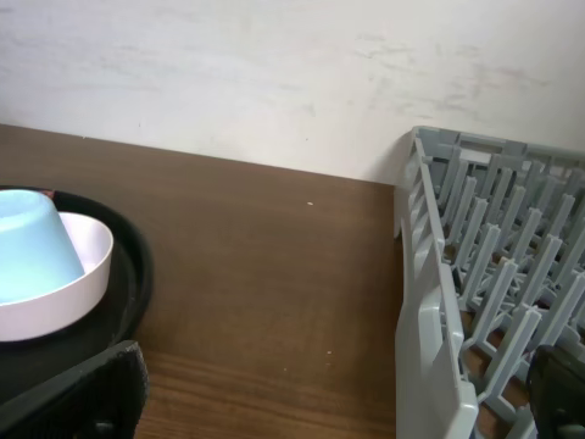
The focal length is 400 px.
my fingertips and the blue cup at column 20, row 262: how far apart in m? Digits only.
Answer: 0.263
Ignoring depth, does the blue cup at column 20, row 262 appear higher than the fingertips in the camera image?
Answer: yes
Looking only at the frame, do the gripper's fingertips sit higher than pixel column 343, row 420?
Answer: yes
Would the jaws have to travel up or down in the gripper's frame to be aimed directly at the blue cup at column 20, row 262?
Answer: down
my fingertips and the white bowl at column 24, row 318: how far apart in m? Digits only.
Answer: 0.267
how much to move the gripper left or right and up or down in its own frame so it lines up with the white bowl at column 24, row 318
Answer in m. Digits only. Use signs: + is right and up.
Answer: [-0.206, -0.099]
